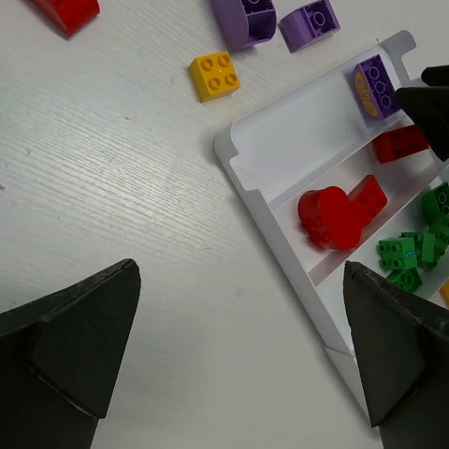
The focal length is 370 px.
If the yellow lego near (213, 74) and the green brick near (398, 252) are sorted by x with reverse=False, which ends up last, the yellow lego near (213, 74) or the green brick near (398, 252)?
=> The green brick
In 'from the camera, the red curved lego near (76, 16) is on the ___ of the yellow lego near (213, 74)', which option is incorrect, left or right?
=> Right
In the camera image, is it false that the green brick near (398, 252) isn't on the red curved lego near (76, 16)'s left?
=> No
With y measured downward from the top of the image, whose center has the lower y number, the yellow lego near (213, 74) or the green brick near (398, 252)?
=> The yellow lego
